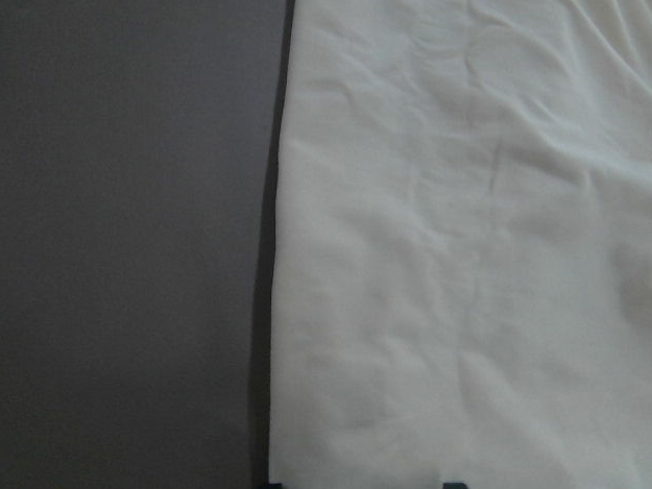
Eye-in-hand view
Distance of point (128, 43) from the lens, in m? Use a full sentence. The camera is separated from point (128, 43) by 0.164 meters.
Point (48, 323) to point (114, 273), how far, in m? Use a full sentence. From point (48, 323) to point (114, 273) it is 0.023 meters.
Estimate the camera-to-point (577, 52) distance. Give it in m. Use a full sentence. Relative to the camera, point (577, 52) sits at a depth of 0.227 meters.
